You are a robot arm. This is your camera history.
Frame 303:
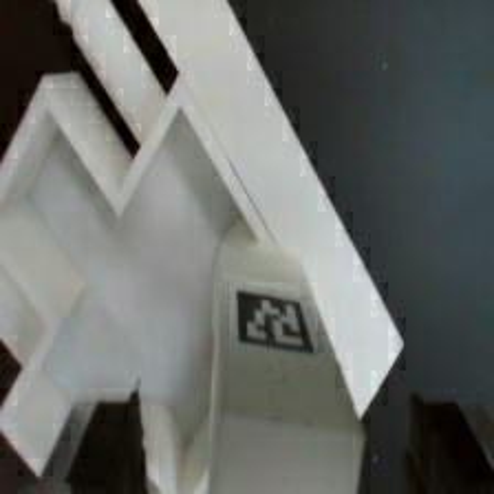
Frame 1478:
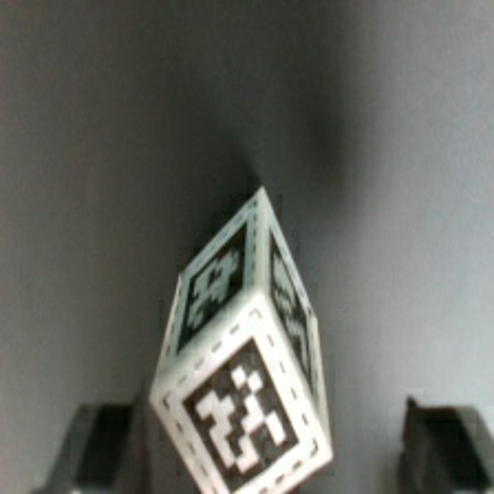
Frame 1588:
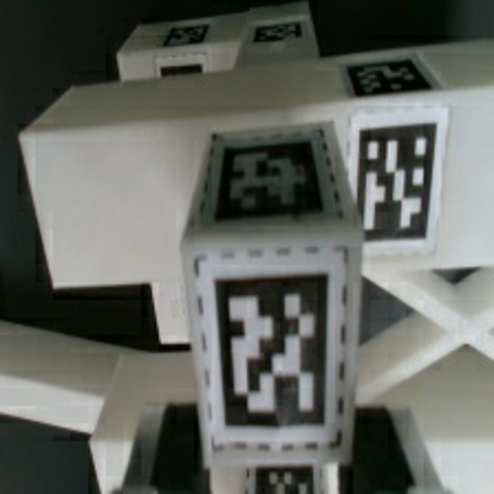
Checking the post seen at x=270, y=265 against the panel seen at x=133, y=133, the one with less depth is the post.
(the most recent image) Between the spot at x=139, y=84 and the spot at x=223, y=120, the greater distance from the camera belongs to the spot at x=139, y=84.
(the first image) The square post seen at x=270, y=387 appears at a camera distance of 7.7 cm.
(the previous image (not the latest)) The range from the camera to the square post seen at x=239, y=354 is 7.5 cm.
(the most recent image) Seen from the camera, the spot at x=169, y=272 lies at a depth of 11.3 cm.
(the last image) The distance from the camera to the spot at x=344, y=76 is 10.4 cm.
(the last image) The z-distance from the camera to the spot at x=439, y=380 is 13.5 cm.
